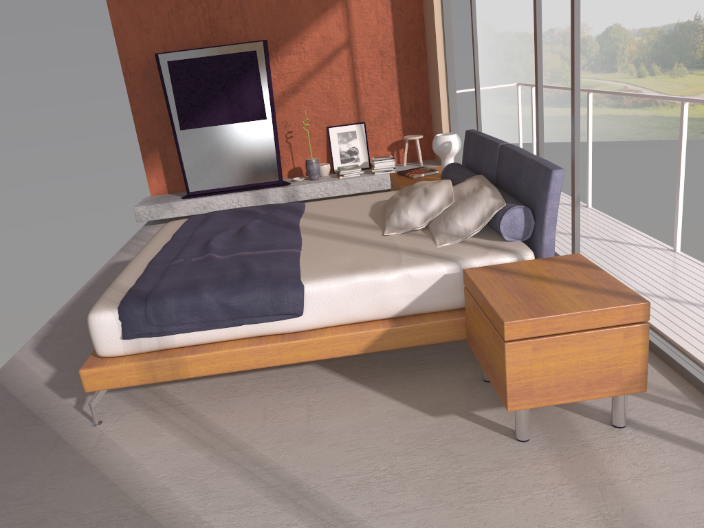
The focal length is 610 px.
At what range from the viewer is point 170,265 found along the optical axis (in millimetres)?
3380

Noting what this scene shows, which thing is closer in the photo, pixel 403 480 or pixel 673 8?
pixel 403 480

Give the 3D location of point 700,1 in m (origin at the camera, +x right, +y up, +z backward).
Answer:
(10.83, 8.16, -18.96)

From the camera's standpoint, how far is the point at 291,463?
2.54 meters

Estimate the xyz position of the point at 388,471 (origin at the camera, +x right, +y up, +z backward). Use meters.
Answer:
(0.14, -0.82, -2.41)

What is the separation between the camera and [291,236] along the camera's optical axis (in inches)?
145

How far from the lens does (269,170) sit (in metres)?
6.92

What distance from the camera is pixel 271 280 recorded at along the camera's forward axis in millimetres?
2973

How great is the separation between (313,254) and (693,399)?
1.94 m

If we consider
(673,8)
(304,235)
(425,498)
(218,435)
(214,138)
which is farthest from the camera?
(673,8)

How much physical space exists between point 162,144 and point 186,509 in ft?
18.5

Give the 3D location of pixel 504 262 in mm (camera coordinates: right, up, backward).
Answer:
(744, 8, -2967)

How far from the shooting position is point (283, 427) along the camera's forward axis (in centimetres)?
280

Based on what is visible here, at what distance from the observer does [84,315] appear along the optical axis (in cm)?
450

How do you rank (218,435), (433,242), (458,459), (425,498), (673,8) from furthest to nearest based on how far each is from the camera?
(673,8), (433,242), (218,435), (458,459), (425,498)

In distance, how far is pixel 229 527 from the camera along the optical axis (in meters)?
2.22

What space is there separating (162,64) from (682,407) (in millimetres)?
5940

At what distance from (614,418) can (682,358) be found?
61 centimetres

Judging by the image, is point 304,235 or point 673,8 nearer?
point 304,235

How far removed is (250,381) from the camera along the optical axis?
3.24 m

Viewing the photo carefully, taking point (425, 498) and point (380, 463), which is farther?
point (380, 463)

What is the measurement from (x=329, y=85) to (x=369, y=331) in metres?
4.83

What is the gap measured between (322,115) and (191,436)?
16.8 ft
